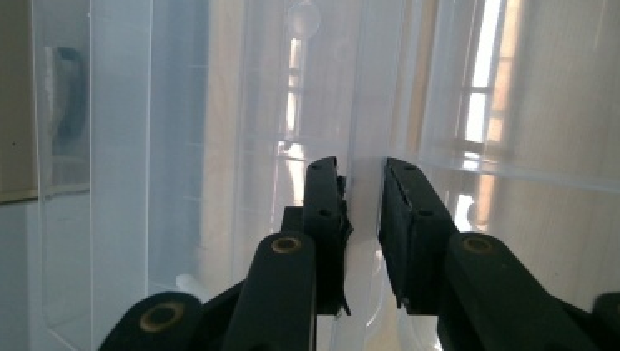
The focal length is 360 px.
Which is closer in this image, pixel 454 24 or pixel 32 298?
pixel 454 24

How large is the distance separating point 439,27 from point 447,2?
0.68 inches

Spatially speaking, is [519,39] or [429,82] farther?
[429,82]

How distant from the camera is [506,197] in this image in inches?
9.53

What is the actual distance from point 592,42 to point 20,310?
142.9 centimetres

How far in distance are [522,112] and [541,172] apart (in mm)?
41

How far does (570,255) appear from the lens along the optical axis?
226 mm

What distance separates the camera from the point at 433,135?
263 mm

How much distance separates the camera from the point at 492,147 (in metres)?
0.243

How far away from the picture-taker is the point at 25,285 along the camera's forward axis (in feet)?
3.577

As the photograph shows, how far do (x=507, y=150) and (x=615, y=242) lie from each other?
82 mm

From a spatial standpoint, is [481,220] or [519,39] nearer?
[519,39]

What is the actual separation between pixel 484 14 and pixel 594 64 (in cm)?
7.3

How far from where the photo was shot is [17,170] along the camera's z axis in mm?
1057

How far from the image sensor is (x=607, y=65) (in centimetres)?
20.5

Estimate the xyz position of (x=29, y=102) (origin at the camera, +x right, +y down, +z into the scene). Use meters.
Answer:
(-0.808, -0.211, 1.055)

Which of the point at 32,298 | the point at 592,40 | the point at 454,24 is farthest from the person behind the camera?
the point at 32,298

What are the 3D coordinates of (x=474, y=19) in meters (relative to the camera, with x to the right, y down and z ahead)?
(0.112, -0.107, 0.238)

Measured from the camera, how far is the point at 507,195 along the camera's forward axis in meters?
0.242

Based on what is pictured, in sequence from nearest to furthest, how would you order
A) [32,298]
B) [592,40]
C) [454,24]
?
[592,40], [454,24], [32,298]

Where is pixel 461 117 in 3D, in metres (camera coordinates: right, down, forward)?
(0.107, -0.041, 0.251)

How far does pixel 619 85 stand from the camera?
203 mm

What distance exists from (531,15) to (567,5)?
0.020m
